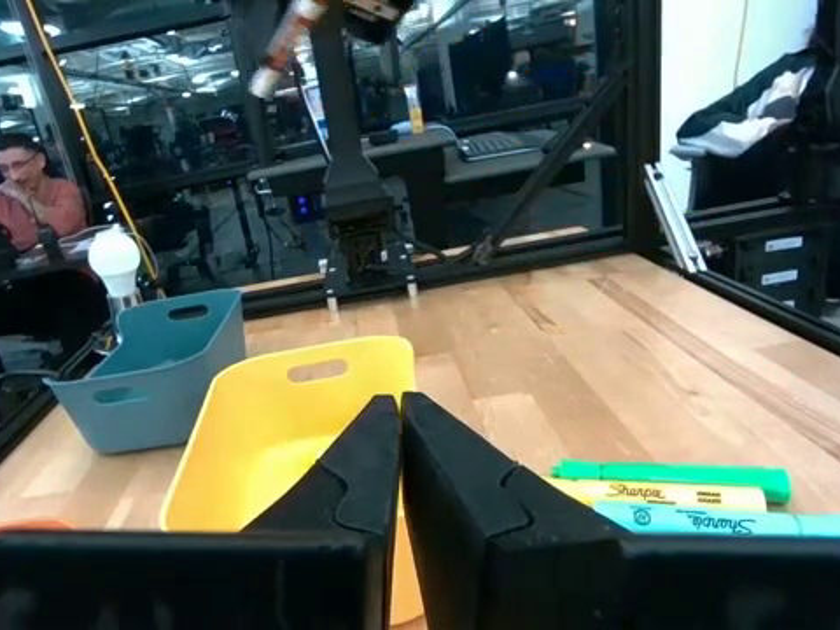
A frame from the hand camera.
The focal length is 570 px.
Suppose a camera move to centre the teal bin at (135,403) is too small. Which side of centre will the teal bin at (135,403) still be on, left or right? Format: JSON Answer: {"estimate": "left"}
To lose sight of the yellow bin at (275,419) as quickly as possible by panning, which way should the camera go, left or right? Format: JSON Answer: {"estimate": "right"}
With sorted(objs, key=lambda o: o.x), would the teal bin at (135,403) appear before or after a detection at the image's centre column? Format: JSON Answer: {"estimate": "before"}
